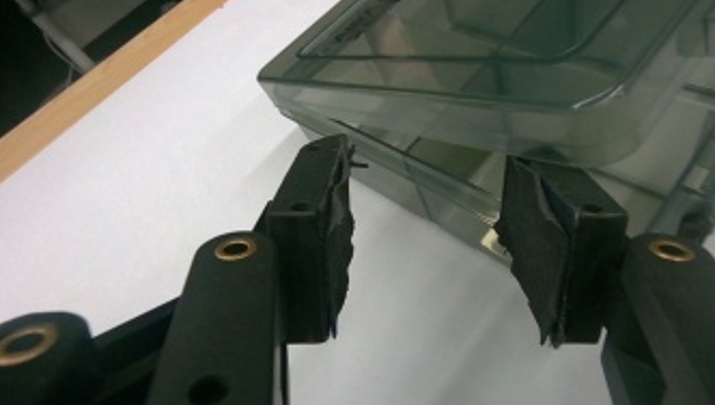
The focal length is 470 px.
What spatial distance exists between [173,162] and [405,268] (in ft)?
0.46

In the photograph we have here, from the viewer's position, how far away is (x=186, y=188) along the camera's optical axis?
0.736 ft

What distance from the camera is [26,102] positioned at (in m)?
1.74

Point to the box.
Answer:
(541, 54)

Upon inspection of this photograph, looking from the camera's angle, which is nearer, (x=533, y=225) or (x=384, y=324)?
(x=533, y=225)

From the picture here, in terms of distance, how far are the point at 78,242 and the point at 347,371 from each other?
154 mm

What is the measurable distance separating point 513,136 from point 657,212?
0.04m

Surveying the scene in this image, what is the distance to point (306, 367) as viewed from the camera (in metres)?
0.15

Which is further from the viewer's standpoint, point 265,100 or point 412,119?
point 265,100

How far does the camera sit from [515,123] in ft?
0.29

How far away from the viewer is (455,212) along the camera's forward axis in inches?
5.31

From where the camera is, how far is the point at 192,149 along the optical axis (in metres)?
0.24

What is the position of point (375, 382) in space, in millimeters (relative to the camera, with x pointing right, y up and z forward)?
(6, -54, 141)

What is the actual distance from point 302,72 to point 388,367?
104 mm

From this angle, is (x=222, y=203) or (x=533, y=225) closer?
(x=533, y=225)

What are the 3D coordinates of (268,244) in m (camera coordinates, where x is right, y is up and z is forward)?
(-0.014, -0.007, 0.076)

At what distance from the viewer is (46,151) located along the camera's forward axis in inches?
11.30

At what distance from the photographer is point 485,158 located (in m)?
0.17
